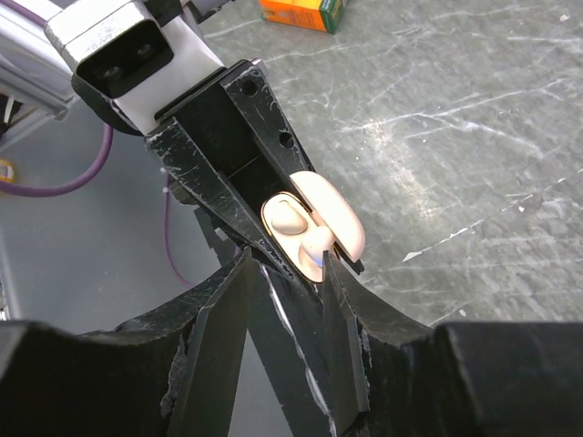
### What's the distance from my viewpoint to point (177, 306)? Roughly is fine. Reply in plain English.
Depth: 89 mm.

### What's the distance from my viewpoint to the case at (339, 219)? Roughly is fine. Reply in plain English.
Depth: 167 mm.

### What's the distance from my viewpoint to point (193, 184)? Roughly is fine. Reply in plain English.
Depth: 190 mm.

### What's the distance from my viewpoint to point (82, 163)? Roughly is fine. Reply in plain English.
Depth: 611 mm.

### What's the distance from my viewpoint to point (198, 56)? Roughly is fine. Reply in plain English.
Depth: 192 mm.

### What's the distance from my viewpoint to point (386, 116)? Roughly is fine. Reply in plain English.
Depth: 489 mm.

